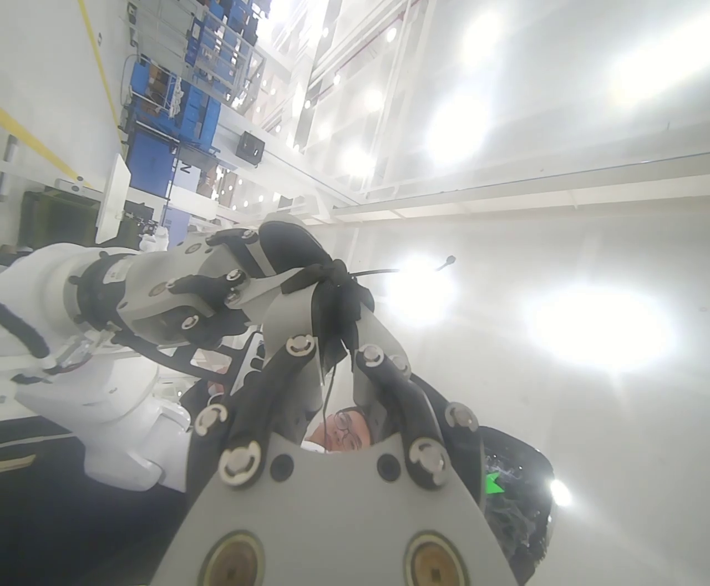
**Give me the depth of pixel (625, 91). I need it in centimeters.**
268.4 cm.

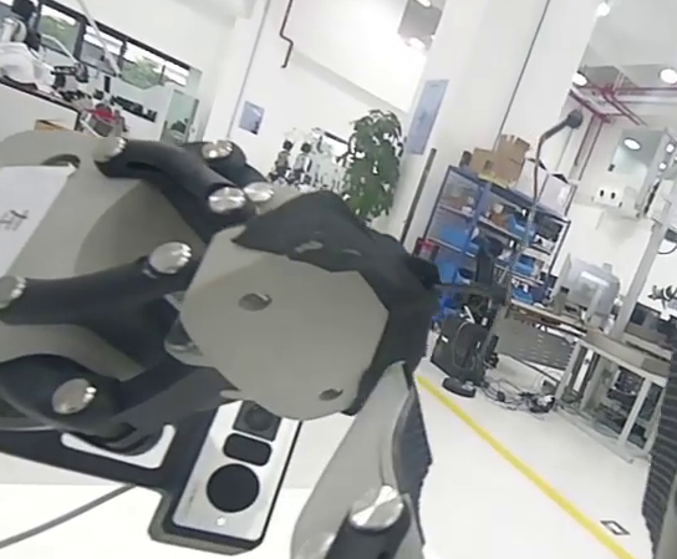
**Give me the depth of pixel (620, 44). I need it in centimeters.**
631.1 cm.

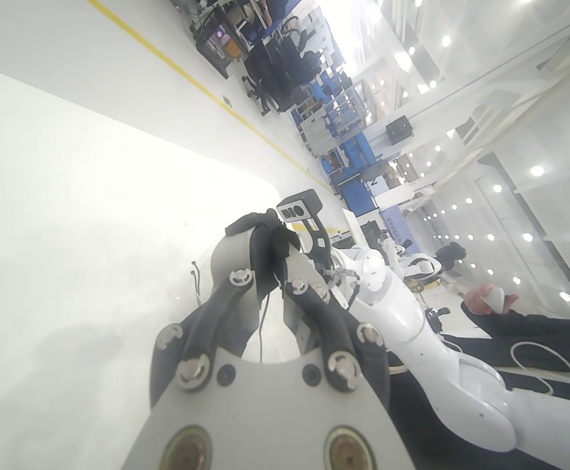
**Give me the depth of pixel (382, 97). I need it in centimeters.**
516.5 cm.

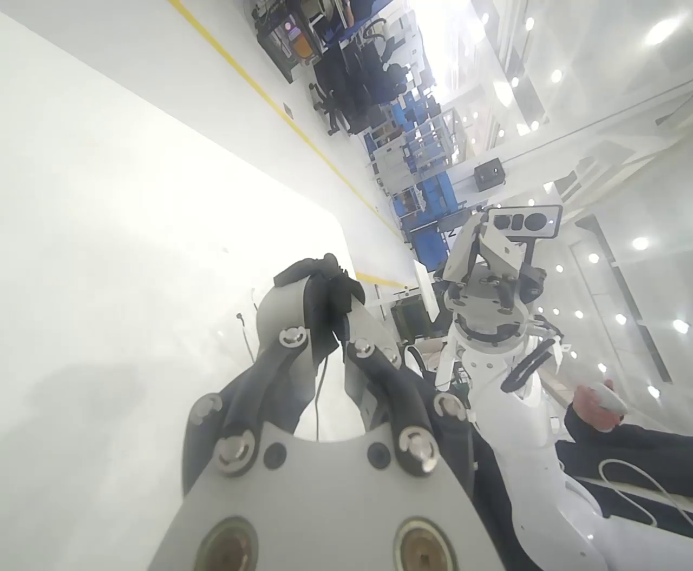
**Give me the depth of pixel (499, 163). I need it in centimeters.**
452.6 cm.

